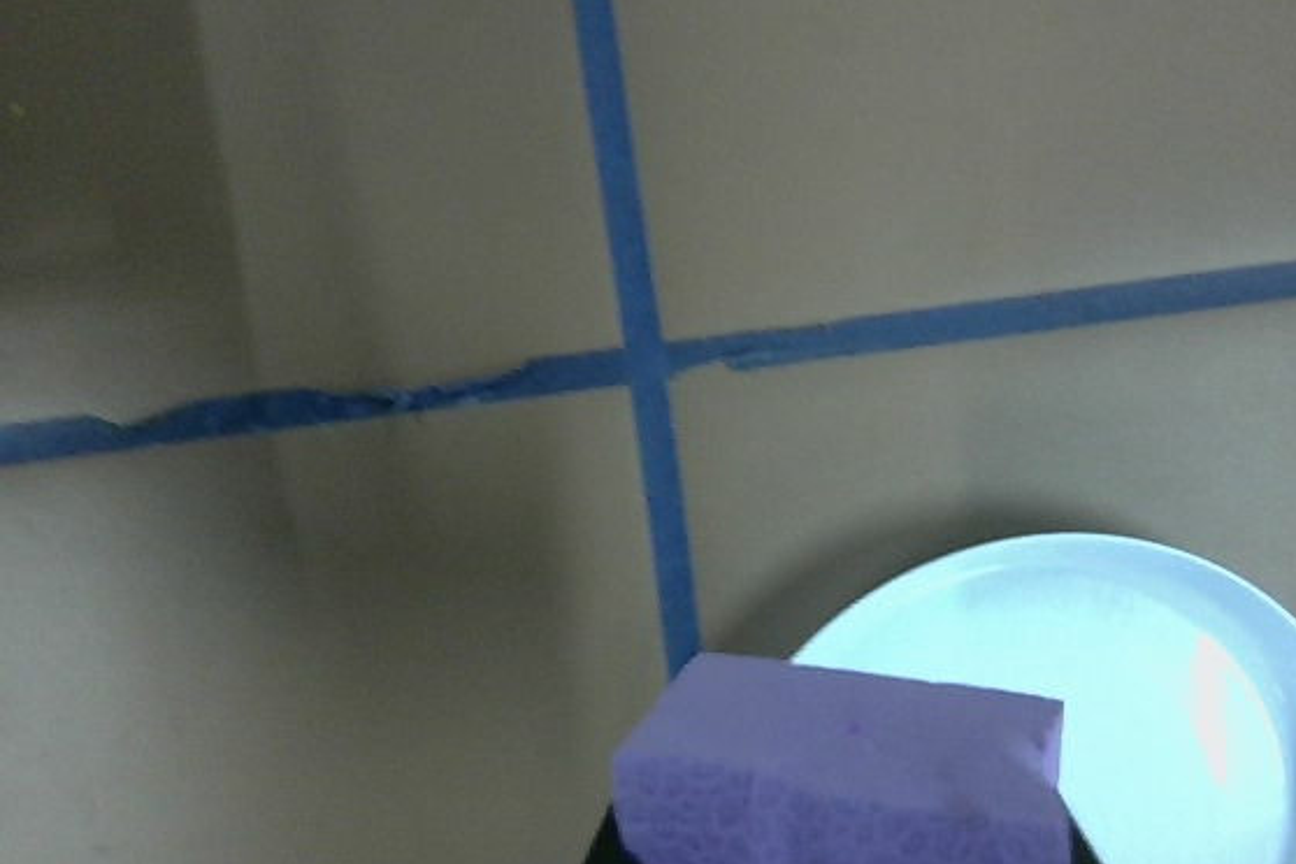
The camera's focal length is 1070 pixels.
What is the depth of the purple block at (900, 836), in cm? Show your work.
True size ≈ 5.4 cm
Edge pixels: (623, 836), (1067, 836)
Size in the image = 1067 - 623 = 444 px
Depth = focal length × true size / size in the image = 1070 × 5.4 / 444 = 13.0 cm
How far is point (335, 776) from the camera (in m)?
0.29
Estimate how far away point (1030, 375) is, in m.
0.29
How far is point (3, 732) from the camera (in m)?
0.28
